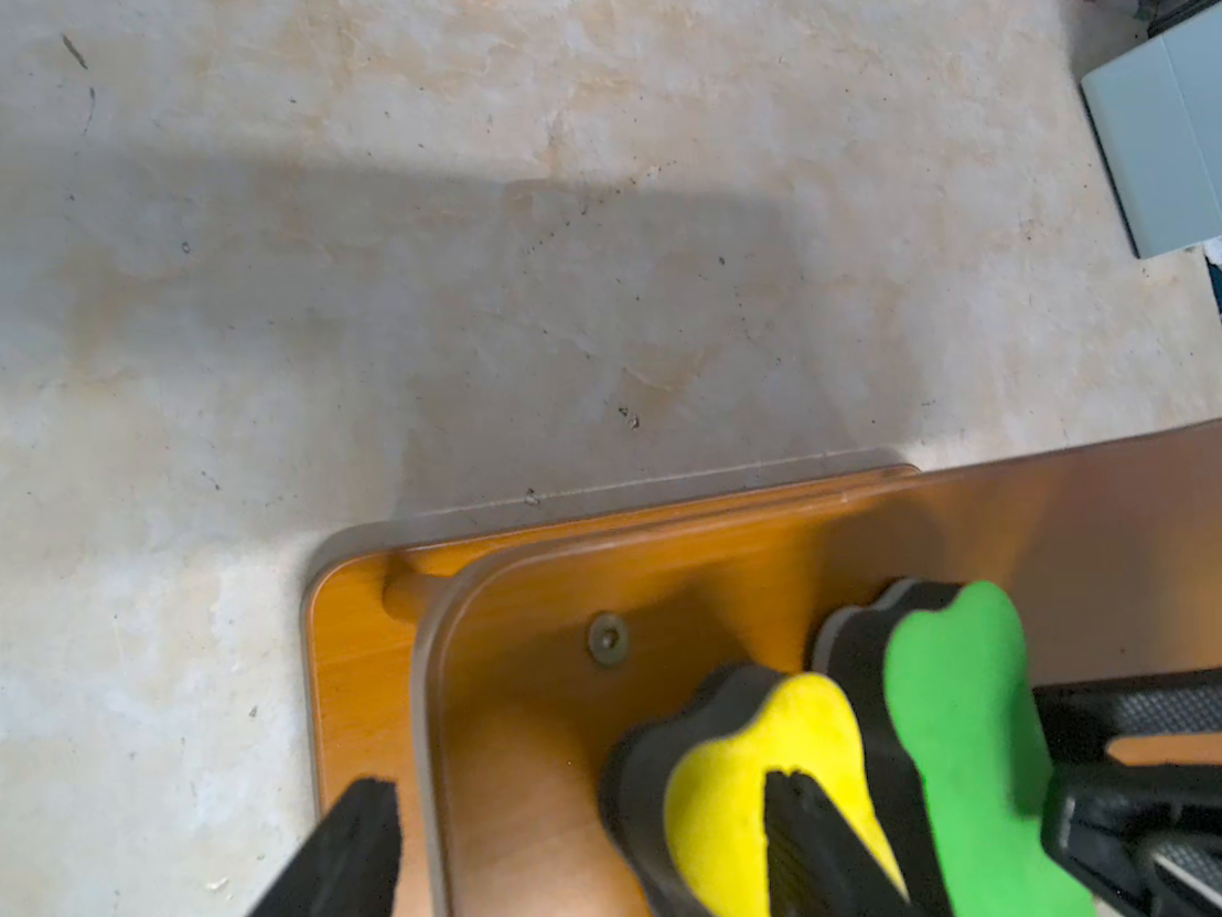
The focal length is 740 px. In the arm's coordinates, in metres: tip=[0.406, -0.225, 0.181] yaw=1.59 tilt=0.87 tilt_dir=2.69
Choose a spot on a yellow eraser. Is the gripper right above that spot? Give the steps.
Yellow eraser: pixel (728, 789)
Where the gripper would land: (528, 778)
Offset right in the picture ≈ 0.023 m
Offset up in the picture ≈ 0.000 m
Picture right, in the arm's axes = (cos(yaw), sin(yaw)) = (cos(1.59), sin(1.59)) = (-0.019, 1.000)
Picture up, in the arm's axes = (-sin(yaw), cos(yaw)) = (-1.000, -0.019)
Move = offset right · picture right + offset up · picture up = 0.023 · (-0.019, 1.000) + 0.000 · (-1.000, -0.019) = (0.000, 0.023) m
Target = tip + move = (0.406, -0.225) + (0.000, 0.023) = (0.406, -0.202) m
Length of the move = √(0.000² + 0.023²) = 0.023 m
Lined up (within 0.02 m)? 0.023 ≥ 0.02, so no
